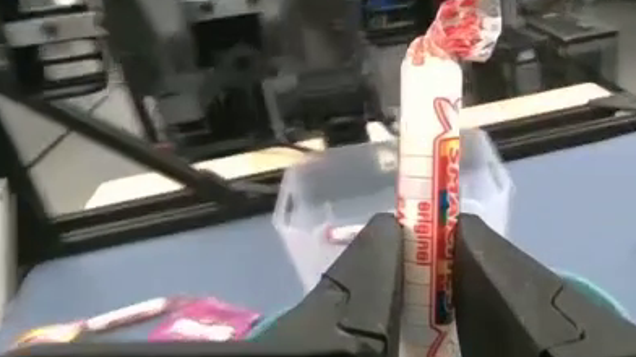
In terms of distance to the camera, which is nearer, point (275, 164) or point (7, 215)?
point (7, 215)

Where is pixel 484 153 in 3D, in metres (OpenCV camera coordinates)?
(0.157, -0.023, 0.481)

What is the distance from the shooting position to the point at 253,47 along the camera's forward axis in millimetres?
231

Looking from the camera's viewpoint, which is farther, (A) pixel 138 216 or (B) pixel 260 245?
(A) pixel 138 216

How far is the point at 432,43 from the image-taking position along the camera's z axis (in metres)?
0.10

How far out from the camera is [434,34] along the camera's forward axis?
102 millimetres

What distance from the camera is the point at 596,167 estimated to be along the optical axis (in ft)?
1.74

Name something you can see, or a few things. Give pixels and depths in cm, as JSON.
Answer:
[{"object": "thin pink-white candy stick", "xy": [432, 158], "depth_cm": 9.9}]

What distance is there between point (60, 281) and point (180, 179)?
0.509ft

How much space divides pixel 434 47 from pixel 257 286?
424mm

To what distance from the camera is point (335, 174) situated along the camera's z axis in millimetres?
552

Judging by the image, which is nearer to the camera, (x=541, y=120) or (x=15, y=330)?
(x=15, y=330)

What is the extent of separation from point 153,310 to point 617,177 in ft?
1.53

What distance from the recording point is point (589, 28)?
2017mm

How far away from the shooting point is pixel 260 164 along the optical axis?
71.9cm

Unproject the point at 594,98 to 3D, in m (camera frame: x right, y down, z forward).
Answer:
(0.393, -0.113, 0.699)

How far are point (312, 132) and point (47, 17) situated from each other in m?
0.39

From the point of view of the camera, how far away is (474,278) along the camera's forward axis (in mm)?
83
